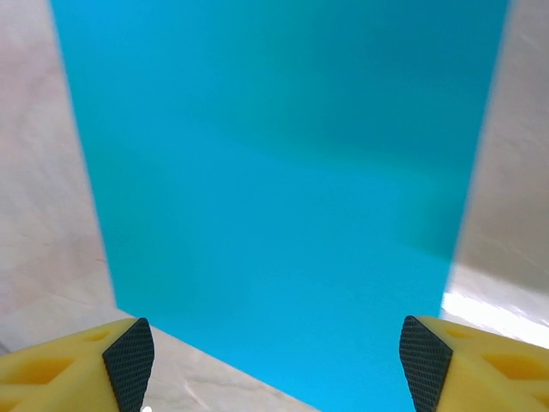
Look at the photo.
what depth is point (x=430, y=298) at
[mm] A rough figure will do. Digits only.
115
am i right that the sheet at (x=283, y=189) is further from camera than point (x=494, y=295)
Yes
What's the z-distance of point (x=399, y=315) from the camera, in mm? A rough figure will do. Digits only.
123
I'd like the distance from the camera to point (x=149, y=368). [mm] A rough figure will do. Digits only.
94
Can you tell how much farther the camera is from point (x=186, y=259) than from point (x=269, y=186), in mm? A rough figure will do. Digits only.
43
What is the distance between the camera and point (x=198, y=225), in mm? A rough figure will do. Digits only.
163
